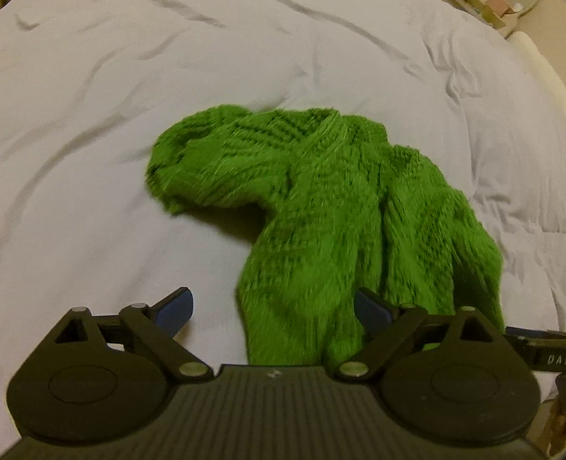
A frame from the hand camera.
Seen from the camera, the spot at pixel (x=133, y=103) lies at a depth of 195 mm.
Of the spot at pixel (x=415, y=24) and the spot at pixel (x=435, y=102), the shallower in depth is the spot at pixel (x=435, y=102).
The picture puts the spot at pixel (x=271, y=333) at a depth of 155 mm.
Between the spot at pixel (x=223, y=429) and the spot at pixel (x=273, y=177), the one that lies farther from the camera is the spot at pixel (x=273, y=177).
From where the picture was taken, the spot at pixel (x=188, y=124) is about 181 mm away.
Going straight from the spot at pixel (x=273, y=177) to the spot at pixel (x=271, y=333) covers 95 mm.
